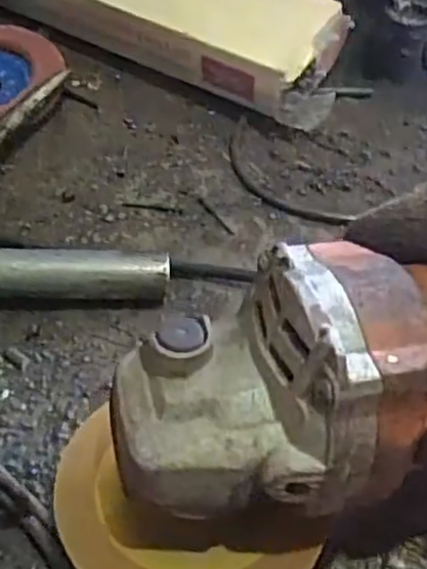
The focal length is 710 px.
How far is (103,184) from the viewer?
1.285 ft

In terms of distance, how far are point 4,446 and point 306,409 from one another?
148mm

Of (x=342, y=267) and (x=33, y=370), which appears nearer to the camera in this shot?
(x=342, y=267)

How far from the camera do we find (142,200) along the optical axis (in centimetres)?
38.7

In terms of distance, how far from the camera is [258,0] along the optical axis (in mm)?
426

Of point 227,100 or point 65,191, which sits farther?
point 227,100

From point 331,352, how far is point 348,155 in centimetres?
24.7

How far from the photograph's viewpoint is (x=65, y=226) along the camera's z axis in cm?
37.1

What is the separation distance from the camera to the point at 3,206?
0.375m

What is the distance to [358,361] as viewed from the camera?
19.7 centimetres

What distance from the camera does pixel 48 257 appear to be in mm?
330

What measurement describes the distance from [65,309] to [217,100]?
173mm

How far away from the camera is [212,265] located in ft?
1.170

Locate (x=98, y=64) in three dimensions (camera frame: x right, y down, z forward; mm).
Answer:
(-74, -142, 453)

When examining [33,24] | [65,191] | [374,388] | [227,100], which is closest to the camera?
[374,388]

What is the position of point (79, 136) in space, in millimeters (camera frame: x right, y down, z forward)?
(-79, -87, 411)

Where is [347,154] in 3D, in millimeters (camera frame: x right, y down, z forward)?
(78, -77, 417)

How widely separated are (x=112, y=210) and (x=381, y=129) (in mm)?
173

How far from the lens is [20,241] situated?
14.10 inches

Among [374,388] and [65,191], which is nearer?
[374,388]

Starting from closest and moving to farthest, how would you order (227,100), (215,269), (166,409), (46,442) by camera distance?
(166,409) → (46,442) → (215,269) → (227,100)

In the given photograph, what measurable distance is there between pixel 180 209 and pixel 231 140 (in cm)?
6.4

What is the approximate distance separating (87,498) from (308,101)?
0.251 metres
